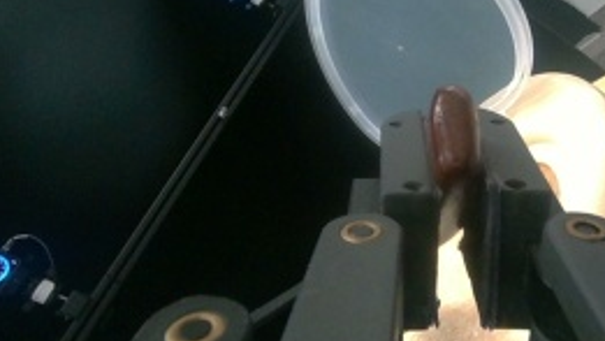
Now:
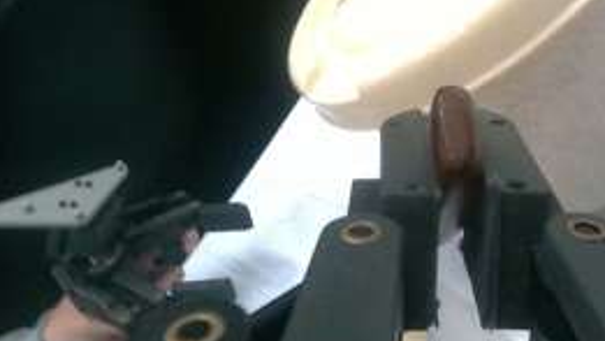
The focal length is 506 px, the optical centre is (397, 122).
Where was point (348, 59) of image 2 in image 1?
out of view
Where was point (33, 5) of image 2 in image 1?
[145, 270]
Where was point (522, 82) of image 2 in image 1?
out of view
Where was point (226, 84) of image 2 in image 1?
hidden
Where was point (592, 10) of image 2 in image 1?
out of view
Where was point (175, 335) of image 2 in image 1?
on the gripper
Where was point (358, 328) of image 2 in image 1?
on the gripper
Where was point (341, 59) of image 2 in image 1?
out of view
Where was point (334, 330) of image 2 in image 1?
on the gripper
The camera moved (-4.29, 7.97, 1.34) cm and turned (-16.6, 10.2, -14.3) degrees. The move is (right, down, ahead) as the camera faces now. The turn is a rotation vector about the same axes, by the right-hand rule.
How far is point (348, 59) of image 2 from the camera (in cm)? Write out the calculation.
Match in image 1: out of view, so can't triangulate
Depth by eye ≈ 21.1 cm
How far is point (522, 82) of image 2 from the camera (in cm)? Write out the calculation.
Match in image 1: out of view, so can't triangulate
Depth by eye ≈ 18.5 cm
